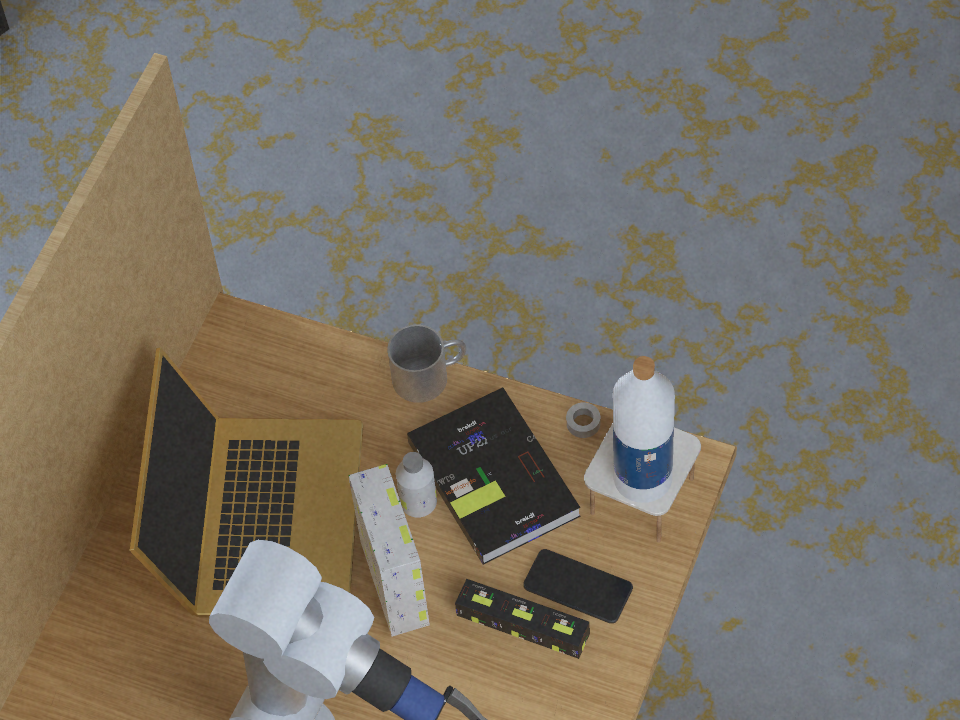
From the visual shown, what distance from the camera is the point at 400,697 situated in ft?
10.993

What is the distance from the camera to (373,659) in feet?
10.932

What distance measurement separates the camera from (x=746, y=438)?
4699mm

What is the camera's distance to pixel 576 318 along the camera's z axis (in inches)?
191.38

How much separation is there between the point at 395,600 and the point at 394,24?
1.885 m

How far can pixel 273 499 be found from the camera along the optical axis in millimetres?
3921

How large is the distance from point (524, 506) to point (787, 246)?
1257 mm

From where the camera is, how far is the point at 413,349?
4.042 m

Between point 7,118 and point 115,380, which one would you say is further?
point 7,118

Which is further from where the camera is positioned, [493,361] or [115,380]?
[493,361]

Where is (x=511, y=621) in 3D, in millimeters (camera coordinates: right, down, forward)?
(46, 385, 3755)

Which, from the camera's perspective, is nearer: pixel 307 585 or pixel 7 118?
pixel 307 585

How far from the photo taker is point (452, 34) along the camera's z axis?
5255mm

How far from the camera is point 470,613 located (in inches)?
149.01

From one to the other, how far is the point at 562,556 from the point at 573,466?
163mm

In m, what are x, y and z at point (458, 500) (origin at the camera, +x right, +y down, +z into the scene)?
(-0.033, 0.214, 3.886)

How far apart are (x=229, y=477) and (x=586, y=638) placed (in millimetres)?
618
